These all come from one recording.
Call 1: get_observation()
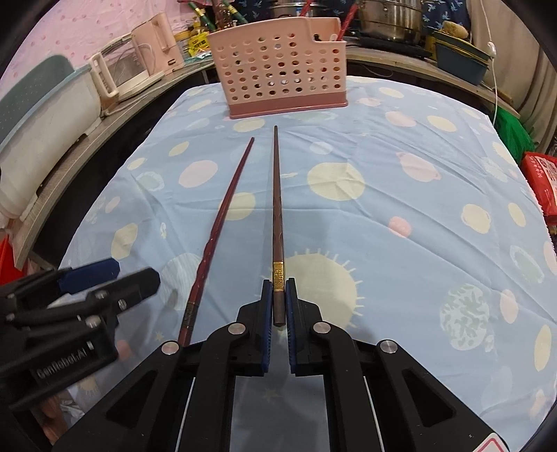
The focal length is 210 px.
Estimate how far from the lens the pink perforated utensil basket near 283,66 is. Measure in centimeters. 22.3 cm.
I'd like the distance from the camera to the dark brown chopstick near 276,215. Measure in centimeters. 16.1 cm.
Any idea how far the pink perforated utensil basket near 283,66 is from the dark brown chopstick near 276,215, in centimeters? 21.8 cm.
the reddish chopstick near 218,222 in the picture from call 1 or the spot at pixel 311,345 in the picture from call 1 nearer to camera The spot at pixel 311,345 in the picture from call 1.
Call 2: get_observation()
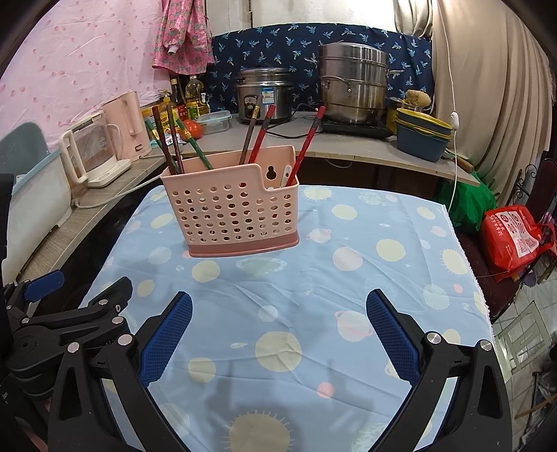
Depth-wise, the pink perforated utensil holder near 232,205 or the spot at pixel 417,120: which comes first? The pink perforated utensil holder near 232,205.
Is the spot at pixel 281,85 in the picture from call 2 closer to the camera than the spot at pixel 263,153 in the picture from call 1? No.
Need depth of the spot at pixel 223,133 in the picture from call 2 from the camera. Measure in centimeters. 77.8 cm.
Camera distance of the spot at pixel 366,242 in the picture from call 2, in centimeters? 33.9 cm.
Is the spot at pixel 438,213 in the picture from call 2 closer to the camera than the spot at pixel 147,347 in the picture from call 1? No.
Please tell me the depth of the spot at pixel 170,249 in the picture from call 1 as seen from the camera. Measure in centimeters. 17.2 cm.
